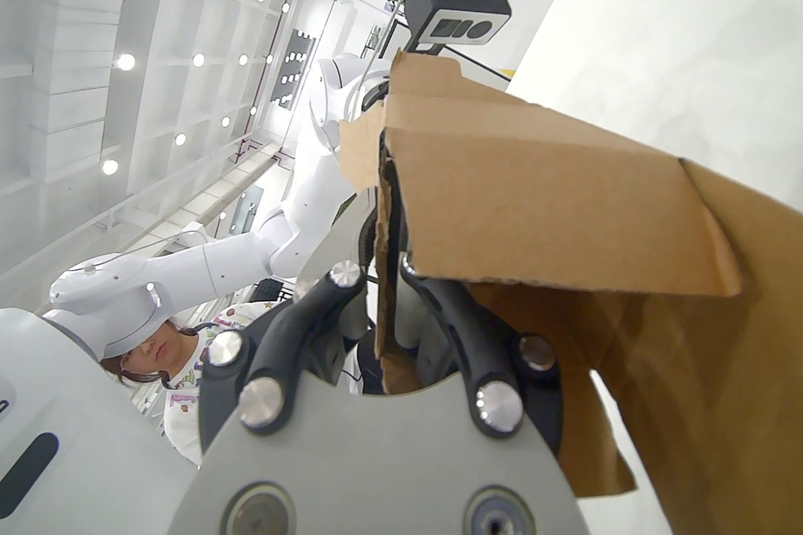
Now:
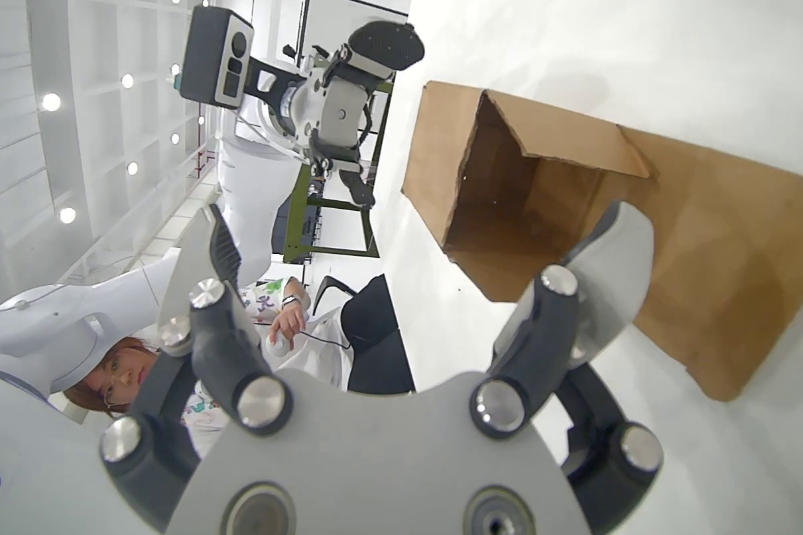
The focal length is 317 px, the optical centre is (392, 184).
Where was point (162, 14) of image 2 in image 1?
[245, 7]
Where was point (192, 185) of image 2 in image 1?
[228, 168]
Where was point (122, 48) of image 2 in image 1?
[202, 30]
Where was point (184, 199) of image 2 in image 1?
[218, 179]
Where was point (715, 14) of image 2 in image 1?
out of view
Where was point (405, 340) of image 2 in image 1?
hidden
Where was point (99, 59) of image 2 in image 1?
[179, 35]
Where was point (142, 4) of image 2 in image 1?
out of view
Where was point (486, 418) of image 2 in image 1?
on the gripper
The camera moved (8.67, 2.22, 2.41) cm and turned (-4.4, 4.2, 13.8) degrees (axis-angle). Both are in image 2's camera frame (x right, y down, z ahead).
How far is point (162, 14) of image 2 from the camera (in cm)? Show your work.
In image 1: (245, 7)
Lens distortion: too large to triangulate
Estimated depth ≈ 550.7 cm
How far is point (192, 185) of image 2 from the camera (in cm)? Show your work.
In image 1: (228, 168)
Lens distortion: small
With the camera's turn undone = (228, 168) rotated by (4.4, -4.2, -13.8) degrees = (195, 187)
Disparity in x = 195 - 192 = 3 px, too small to triangulate
Estimated depth ≈ 665.7 cm
